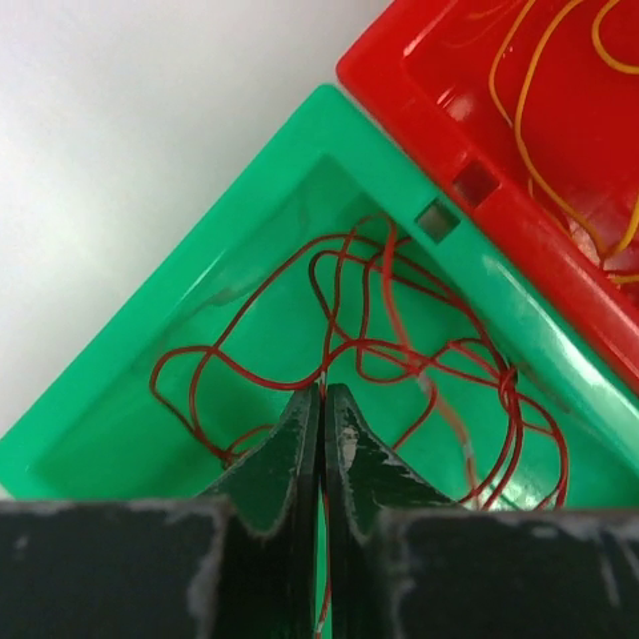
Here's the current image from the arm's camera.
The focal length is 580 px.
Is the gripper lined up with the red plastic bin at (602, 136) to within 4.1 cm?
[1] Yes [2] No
2
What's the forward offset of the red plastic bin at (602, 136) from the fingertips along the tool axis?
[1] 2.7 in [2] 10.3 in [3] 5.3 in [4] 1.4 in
1
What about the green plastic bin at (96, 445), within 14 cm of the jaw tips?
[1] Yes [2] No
1
